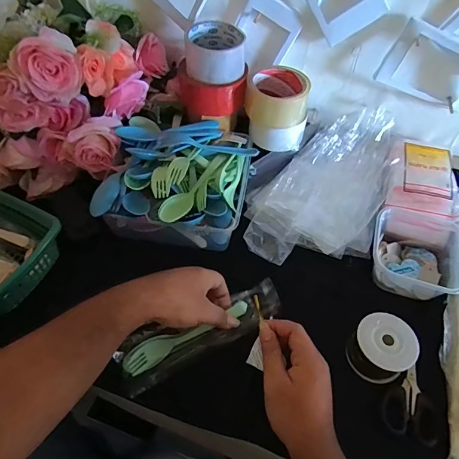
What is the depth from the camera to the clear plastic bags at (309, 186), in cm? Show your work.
Edges: (340, 117), (340, 258)
Actual size across the view: about 21.4 cm
Size in the image = 258 - 117 = 141 px
Focal length: about 380 px
Depth = focal length * actual size / size in the image = 380 * 21.4 / 141 = 57.7 cm
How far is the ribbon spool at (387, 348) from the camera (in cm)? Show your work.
Edges: (345, 348), (420, 348)
Actual size across the view: about 8.8 cm
Size in the image = 420 - 345 = 75 px
Depth = focal length * actual size / size in the image = 380 * 8.8 / 75 = 44.6 cm
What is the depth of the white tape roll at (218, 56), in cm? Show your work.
Edges: (214, 20), (214, 85)
Actual size across the view: about 9.6 cm
Size in the image = 85 - 20 = 65 px
Depth = focal length * actual size / size in the image = 380 * 9.6 / 65 = 56.1 cm
